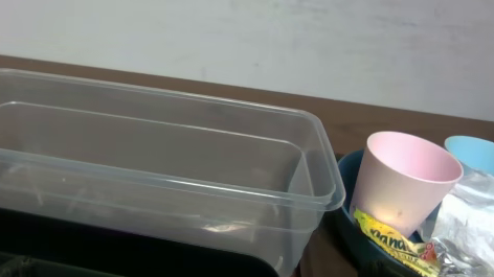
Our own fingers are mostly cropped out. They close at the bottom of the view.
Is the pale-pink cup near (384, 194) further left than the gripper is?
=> no
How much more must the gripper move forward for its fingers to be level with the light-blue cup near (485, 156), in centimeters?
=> 21.2 centimeters forward.
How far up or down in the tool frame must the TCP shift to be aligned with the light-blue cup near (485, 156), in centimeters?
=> It's 6.7 centimeters down.
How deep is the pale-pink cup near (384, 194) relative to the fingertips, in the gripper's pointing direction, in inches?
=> That'd be 6.4 inches.
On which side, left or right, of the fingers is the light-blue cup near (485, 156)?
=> Going by the photo, right.
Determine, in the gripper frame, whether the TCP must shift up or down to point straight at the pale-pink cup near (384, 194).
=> Go down.
